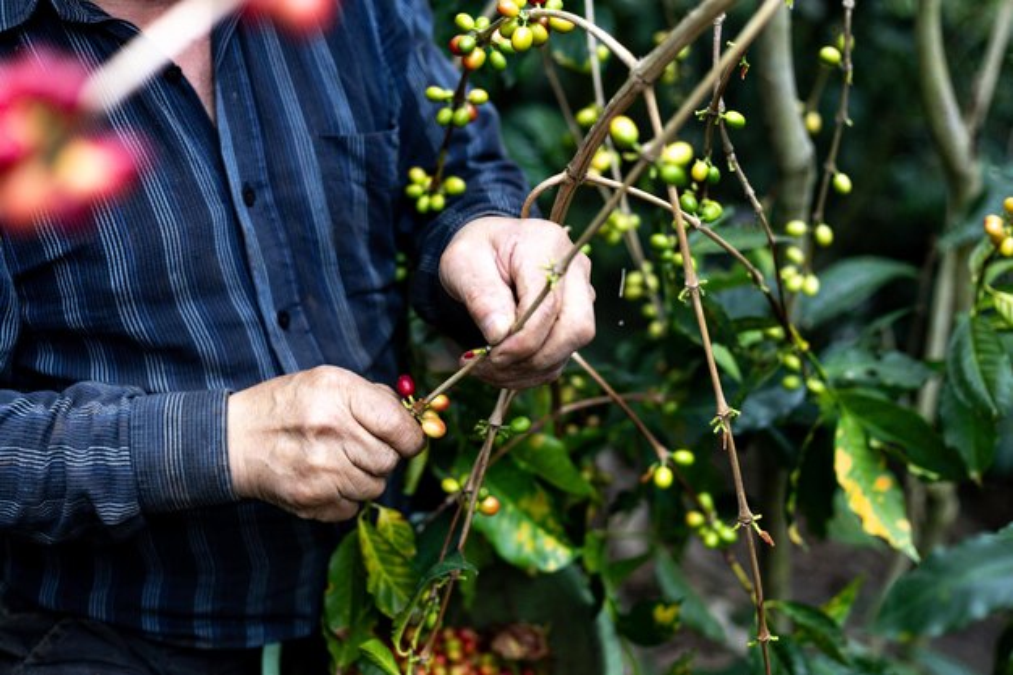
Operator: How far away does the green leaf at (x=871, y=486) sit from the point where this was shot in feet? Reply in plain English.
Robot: About 4.3 feet from the camera.
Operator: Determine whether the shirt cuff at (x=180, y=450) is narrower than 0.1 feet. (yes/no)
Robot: No
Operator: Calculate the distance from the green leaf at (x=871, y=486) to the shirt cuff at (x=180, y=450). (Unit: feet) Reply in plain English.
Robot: Straight line: 1.6 feet.
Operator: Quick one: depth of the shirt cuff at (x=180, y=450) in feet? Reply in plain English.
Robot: Depth: 3.9 feet.
